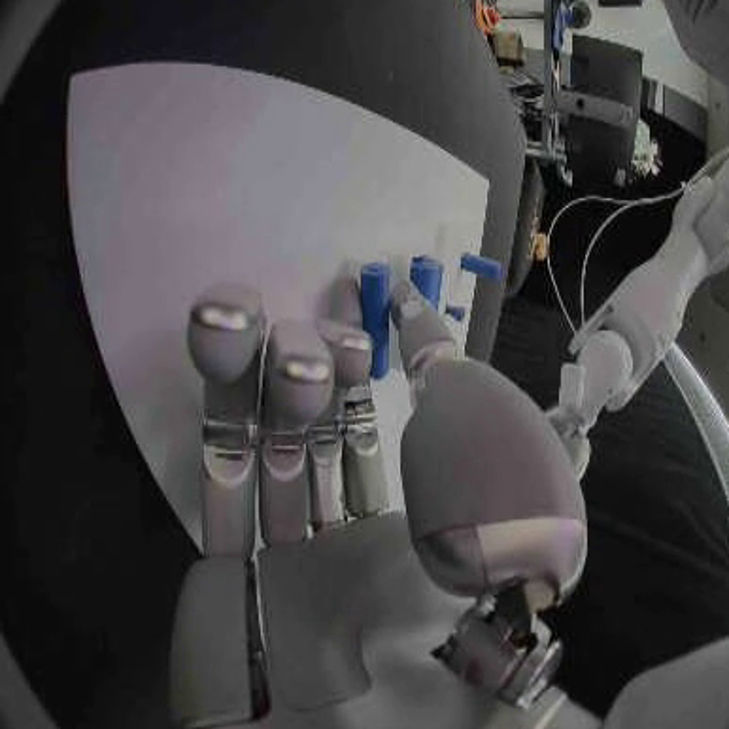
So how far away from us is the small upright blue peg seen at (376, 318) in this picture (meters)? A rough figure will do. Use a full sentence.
Along the camera's viewing axis, the small upright blue peg seen at (376, 318) is 0.14 meters out.
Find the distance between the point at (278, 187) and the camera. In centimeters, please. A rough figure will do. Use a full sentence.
From where the picture was taken, the point at (278, 187) is about 9 centimeters away.
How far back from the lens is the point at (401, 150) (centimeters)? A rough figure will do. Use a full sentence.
The point at (401, 150) sits 14 centimeters from the camera.
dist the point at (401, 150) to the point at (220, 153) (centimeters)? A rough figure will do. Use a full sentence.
Measured point to point, the point at (401, 150) and the point at (220, 153) are 11 centimeters apart.
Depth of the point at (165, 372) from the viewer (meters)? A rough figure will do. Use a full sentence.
The range from the camera to the point at (165, 372) is 0.08 meters.
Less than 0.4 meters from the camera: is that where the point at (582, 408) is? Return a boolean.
true
